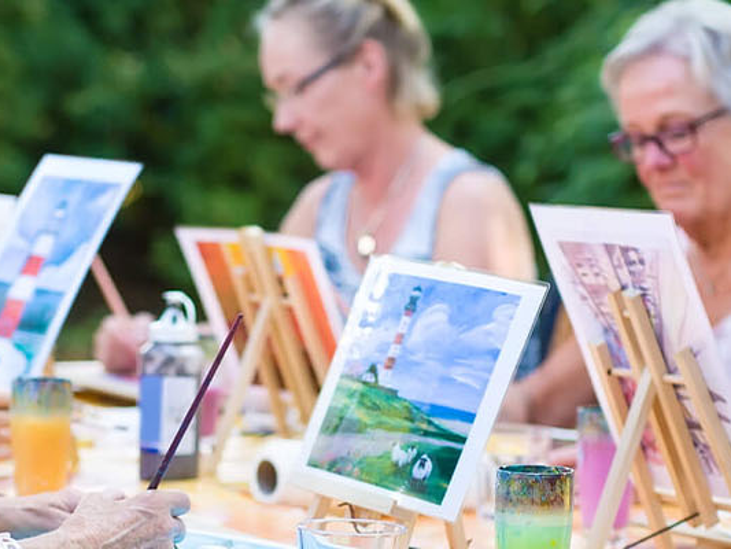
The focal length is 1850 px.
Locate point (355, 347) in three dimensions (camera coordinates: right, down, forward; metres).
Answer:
(-0.01, 0.08, 2.10)

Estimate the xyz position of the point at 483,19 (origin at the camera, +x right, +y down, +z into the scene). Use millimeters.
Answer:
(426, -920, 6703)

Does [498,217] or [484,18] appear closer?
[498,217]

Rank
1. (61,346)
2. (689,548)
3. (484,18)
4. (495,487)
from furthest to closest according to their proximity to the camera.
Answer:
(61,346), (484,18), (689,548), (495,487)

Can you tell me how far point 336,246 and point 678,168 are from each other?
1.07 metres

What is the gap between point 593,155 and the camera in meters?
5.54

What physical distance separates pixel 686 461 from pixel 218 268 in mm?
1114

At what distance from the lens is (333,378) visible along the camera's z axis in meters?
2.09

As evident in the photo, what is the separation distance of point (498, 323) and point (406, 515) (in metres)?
0.23

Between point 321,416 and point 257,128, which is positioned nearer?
point 321,416

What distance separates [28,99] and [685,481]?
6268 millimetres

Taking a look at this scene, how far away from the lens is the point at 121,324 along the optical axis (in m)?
3.62

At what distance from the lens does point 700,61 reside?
307 cm

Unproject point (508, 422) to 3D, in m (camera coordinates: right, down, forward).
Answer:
(0.25, 0.26, 3.28)

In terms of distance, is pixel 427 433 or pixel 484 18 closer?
pixel 427 433

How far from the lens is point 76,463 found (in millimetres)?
2731

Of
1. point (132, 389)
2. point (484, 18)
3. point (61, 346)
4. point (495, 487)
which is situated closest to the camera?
point (495, 487)

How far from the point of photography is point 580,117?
17.9 ft

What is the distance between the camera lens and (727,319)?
3056mm

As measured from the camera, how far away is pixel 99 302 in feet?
29.6

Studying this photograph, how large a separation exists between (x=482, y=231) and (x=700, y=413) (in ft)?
5.17

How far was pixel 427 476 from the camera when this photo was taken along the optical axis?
1.95 m

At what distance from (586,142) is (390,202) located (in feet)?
5.68
